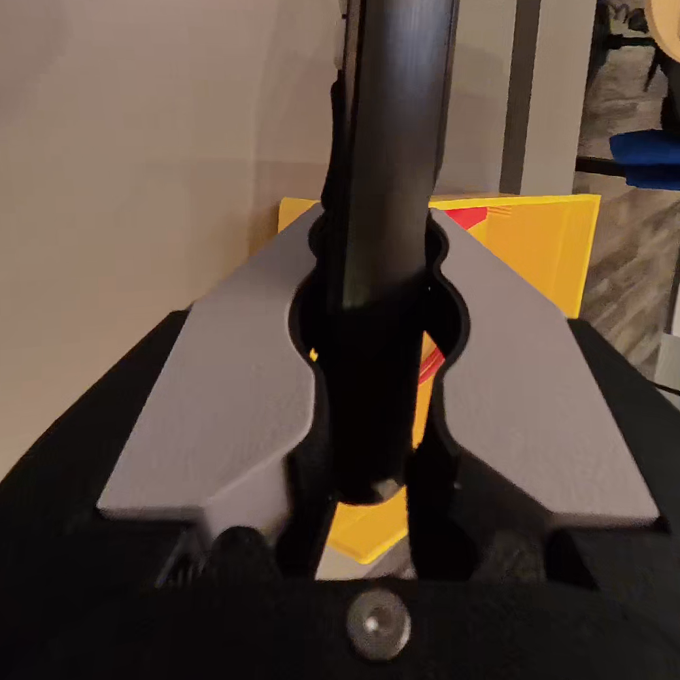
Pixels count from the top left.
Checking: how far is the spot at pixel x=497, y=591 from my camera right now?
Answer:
The spot at pixel x=497, y=591 appears at a camera distance of 0.056 m.
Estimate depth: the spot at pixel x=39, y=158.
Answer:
The camera depth at the spot at pixel x=39, y=158 is 0.230 m.
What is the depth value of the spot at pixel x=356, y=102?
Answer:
In camera coordinates, the spot at pixel x=356, y=102 has a depth of 0.085 m.
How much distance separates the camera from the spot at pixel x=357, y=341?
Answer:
From where the picture was taken, the spot at pixel x=357, y=341 is about 0.098 m away.
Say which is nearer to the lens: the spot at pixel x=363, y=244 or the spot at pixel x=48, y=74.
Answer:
Of the spot at pixel x=363, y=244 and the spot at pixel x=48, y=74, nearest the camera position is the spot at pixel x=363, y=244.
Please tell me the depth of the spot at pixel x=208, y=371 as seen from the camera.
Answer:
From the lens, the spot at pixel x=208, y=371 is about 0.085 m away.
